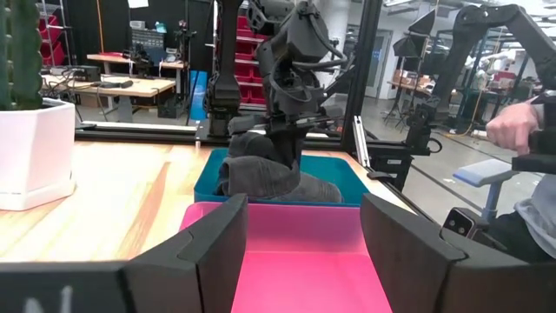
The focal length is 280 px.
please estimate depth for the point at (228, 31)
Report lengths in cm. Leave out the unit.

63.8

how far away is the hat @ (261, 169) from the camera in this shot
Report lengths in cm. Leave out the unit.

37.5

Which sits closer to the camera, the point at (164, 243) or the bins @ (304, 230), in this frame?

point at (164, 243)

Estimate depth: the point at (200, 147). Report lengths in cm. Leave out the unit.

75.4

